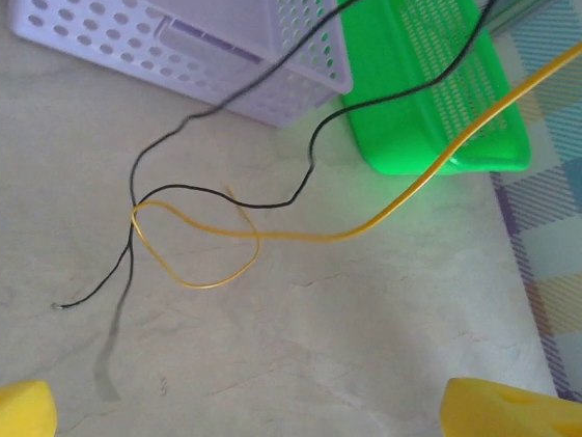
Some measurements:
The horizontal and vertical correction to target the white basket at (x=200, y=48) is 1.2 inches left and 2.9 inches up.
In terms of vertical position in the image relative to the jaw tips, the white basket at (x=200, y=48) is further up.
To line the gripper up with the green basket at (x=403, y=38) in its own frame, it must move 3.2 inches up.
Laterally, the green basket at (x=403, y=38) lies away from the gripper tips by 5.8 inches right.
